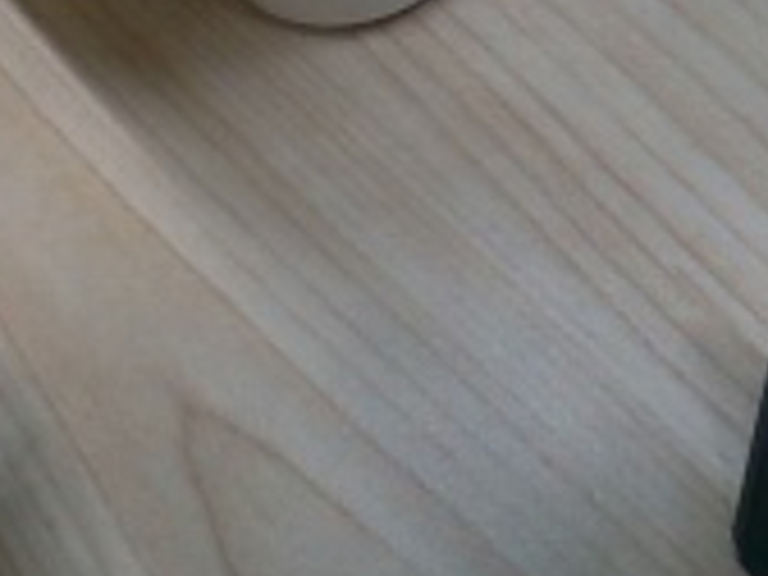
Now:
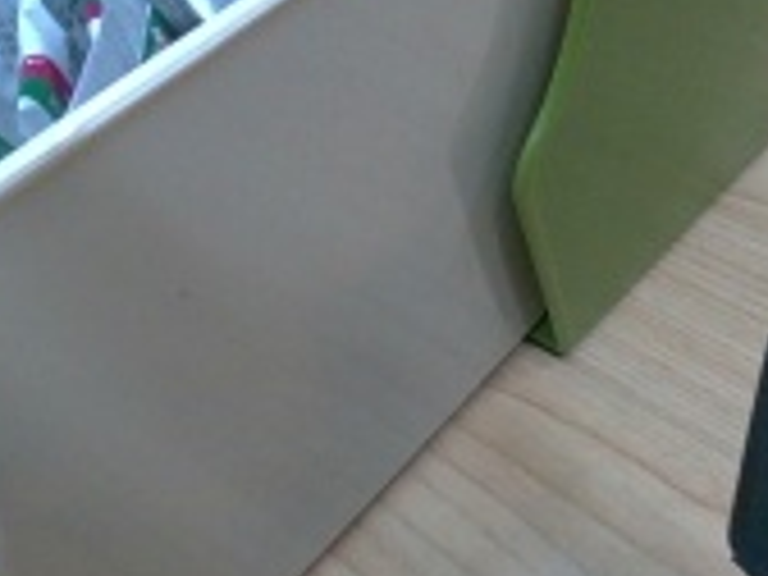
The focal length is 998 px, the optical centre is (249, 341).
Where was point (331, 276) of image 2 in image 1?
out of view
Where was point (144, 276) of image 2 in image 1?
out of view
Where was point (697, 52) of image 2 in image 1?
out of view
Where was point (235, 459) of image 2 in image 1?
out of view
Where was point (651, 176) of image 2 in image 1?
out of view
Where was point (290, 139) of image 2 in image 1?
out of view
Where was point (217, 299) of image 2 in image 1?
out of view
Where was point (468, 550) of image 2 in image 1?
out of view
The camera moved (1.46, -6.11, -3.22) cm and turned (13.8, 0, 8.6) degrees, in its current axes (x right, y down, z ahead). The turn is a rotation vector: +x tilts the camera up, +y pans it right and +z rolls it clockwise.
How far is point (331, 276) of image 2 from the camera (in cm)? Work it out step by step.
In image 1: out of view, so can't triangulate
Estimated depth: about 11.9 cm
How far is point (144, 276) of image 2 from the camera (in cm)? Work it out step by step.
In image 1: out of view, so can't triangulate
Estimated depth: about 8.9 cm
